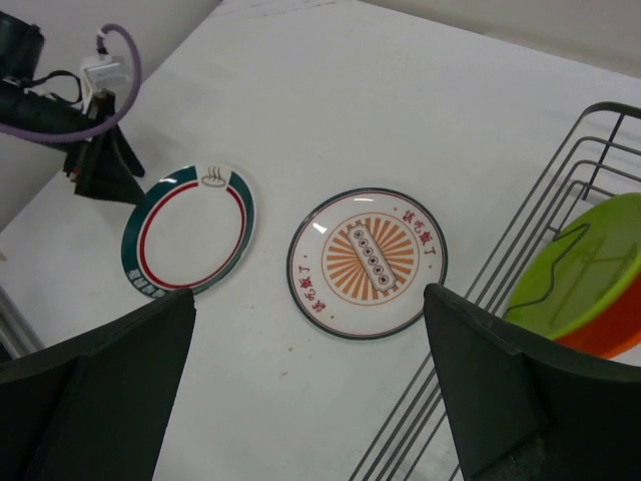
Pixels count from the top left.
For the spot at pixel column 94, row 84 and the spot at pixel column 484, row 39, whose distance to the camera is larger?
the spot at pixel column 484, row 39

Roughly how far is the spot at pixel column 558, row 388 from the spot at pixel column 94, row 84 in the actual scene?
approx. 51.6 cm

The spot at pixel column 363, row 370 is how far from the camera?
approx. 40.7 cm

